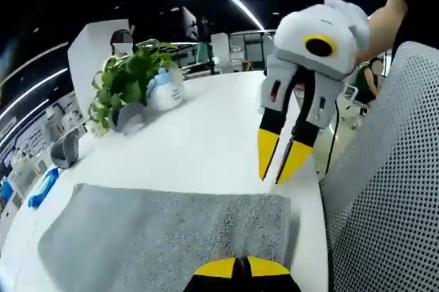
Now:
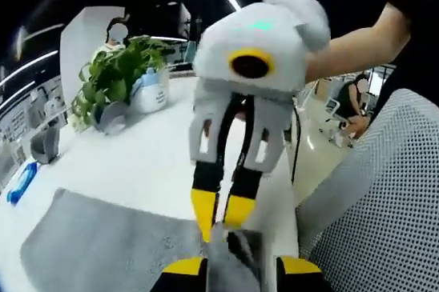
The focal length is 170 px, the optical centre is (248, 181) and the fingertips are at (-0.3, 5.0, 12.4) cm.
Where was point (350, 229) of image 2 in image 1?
[376, 197]
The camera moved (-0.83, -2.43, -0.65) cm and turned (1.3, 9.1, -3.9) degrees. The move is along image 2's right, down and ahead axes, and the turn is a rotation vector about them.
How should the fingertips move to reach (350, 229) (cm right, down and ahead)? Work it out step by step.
Match in image 1: (376, 197)
Lens distortion: too large to triangulate
Depth ≈ 14.5 cm
Right of the camera ≈ 10.4 cm
Down from the camera ≈ 4.9 cm
From the fingertips = (right, down, depth) - fingertips = (10.4, 4.9, 14.5) - (-0.3, 5.0, 12.4) = (10.7, -0.1, 2.1) cm
Would closing now pinch that exact spot? no
